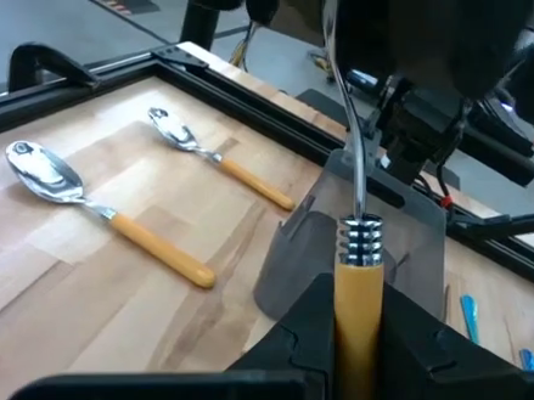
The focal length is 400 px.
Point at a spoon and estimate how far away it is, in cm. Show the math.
Location: (45, 174)
Edges: (9, 147), (175, 270)
Size in the image = √((175 - 9)² + (270 - 147)²) = 207 px
Physical size ≈ 16.0 cm
Distance = focal length × physical size / size in the image = 400 × 16.0 / 207 = 30.9 cm
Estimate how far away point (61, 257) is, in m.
0.279
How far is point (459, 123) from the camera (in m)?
0.492
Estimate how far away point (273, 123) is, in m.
0.555
